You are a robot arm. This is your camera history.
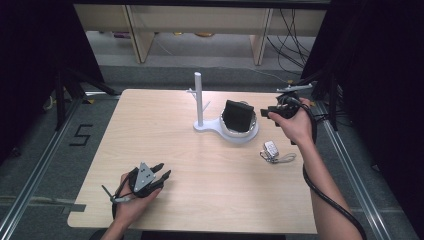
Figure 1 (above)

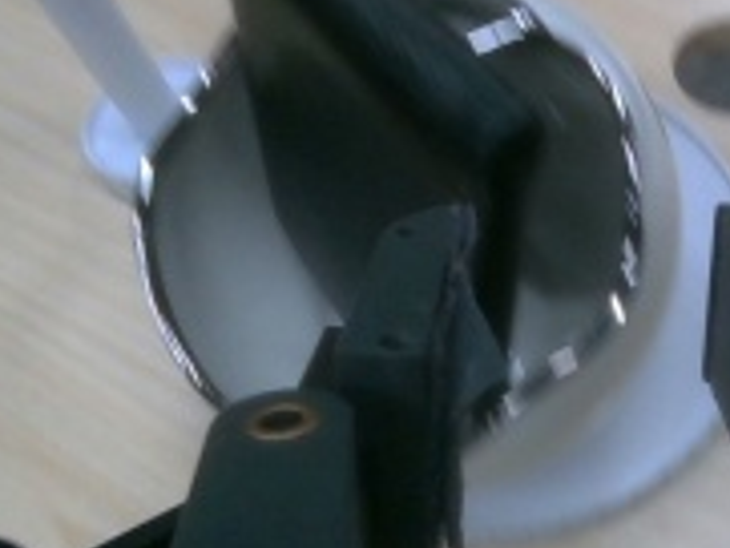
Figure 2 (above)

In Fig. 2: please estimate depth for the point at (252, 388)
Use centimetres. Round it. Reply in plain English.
23 cm, roughly.
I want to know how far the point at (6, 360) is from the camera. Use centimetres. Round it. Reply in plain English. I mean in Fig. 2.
Close to 32 cm.
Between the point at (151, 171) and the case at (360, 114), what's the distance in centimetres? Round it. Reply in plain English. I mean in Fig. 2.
I'd say 7 cm.
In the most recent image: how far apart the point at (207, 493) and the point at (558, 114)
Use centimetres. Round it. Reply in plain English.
It's about 15 cm.
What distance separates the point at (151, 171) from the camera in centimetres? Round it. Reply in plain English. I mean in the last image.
The depth is 23 cm.
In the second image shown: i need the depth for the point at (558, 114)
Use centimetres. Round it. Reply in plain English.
Estimated at 19 cm.
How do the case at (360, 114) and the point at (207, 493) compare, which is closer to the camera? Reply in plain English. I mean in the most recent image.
Looks like the point at (207, 493).
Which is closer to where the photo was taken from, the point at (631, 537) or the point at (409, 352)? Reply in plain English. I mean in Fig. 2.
The point at (409, 352) is in front.
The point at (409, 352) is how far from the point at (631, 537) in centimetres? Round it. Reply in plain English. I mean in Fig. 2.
Somewhere around 20 cm.
